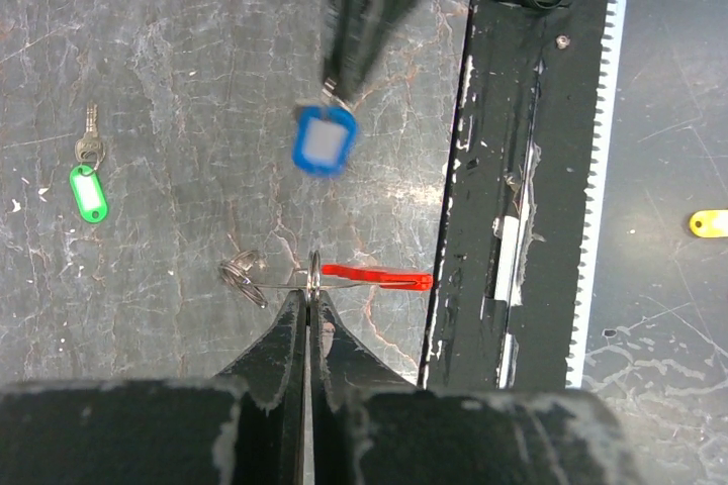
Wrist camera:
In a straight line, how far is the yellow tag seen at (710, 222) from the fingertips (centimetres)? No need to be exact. Roughly 39 centimetres.
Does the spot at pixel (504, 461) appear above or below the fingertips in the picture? The spot at pixel (504, 461) appears below the fingertips in the picture.
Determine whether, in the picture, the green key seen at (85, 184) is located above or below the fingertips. In the picture, the green key seen at (85, 184) is above the fingertips.
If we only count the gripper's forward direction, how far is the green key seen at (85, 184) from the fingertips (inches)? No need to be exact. Still 7 inches.
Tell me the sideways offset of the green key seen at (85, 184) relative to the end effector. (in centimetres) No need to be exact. Approximately 18 centimetres left.
